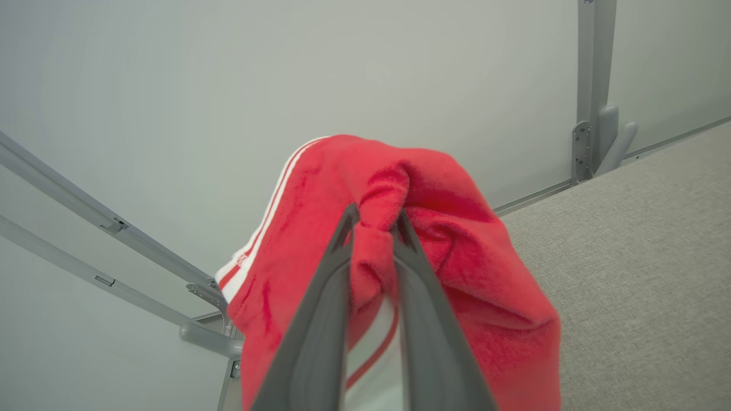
Which is closer to the camera if you compare point (606, 326) and point (163, 306)?

Point (606, 326).

Which is farther away in this picture, point (585, 137) or point (418, 39)?

Point (585, 137).

In the actual world, point (590, 35) is how far from point (642, 46)? Don't use digits.

One hundred eighteen millimetres.

From where this photo was taken, how far away is point (642, 46)? Don't use digits.

Four hundred fifty millimetres.

Checking: how far is point (590, 35) from my camera right now? Don't use digits.

Four hundred twenty-seven millimetres.

Distance of point (163, 306) relative to point (418, 39)? Don't use digits.

Seven hundred six millimetres.

What is the distance between the camera and point (239, 169)? Don't use digits.

Four hundred eighty-two millimetres.

